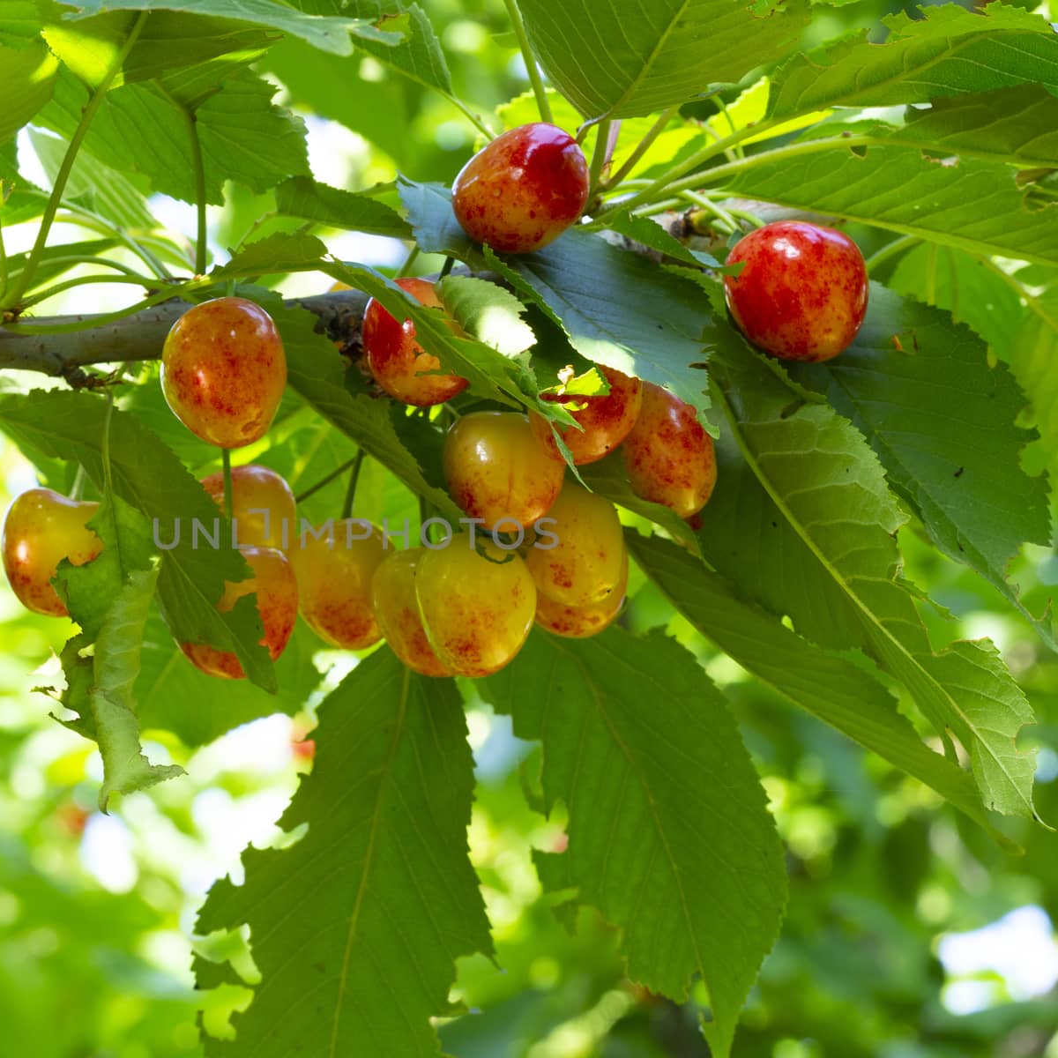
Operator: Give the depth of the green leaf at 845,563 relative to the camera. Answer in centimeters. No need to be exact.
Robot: 29 cm
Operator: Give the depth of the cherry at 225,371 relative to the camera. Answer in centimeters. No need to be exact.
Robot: 29 cm
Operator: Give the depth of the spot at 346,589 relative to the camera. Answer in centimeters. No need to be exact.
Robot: 32 cm
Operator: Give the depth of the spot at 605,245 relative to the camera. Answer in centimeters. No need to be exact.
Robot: 30 cm
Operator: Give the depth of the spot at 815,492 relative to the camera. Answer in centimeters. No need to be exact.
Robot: 30 cm
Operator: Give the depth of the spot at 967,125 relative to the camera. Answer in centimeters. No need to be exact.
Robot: 31 cm
